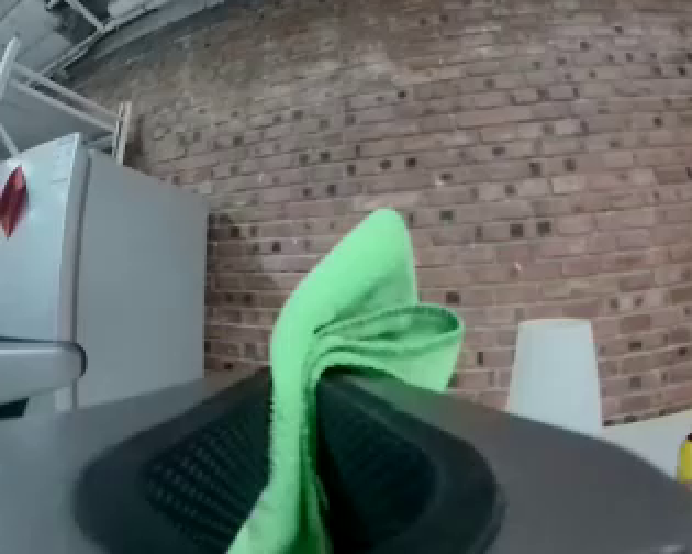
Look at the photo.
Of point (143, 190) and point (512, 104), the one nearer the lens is point (143, 190).
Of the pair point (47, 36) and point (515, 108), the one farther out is point (47, 36).
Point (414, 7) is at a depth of 992 millimeters.
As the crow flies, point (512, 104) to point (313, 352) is 1137 millimeters.
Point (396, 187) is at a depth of 1010 millimeters.
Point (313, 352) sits 108 millimeters from the camera.
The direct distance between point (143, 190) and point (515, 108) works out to 1162 millimeters.
